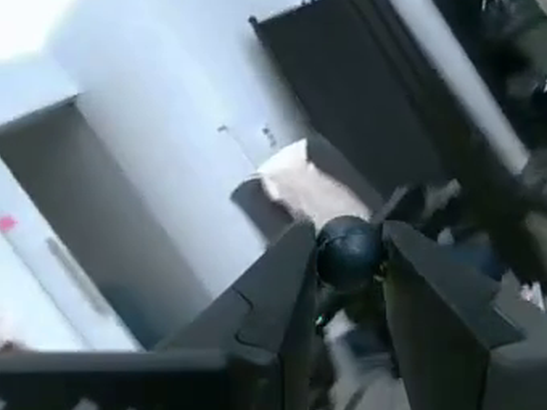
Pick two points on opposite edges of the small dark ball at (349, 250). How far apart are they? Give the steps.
Actual size ~ 1.4 cm
Endpoints: (349, 217), (349, 291)
Size in the image = 291 - 217 = 74 px
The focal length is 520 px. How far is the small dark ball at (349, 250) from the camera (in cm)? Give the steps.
Distance = focal length * actual size / size in the image = 520 * 1.4 / 74 = 9.8 cm
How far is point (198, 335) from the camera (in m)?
0.06
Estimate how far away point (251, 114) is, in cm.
316.0
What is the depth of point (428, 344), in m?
0.08
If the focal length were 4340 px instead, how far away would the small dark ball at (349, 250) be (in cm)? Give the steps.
Distance = focal length * actual size / size in the image = 4340 * 1.4 / 74 = 82.1 cm
